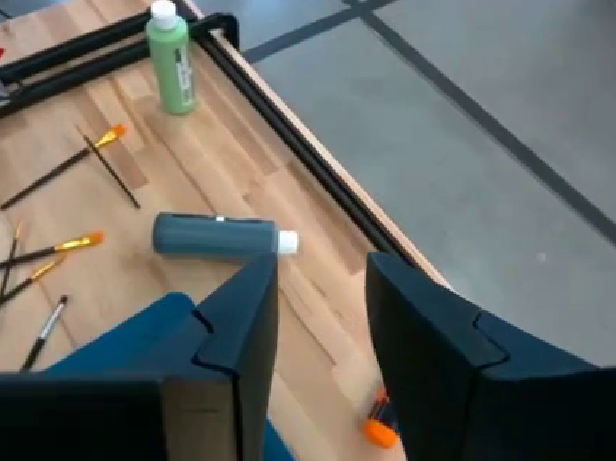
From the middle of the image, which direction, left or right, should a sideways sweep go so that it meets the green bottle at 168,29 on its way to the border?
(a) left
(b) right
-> a
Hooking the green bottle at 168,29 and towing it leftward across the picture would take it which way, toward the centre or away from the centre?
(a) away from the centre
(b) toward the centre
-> a
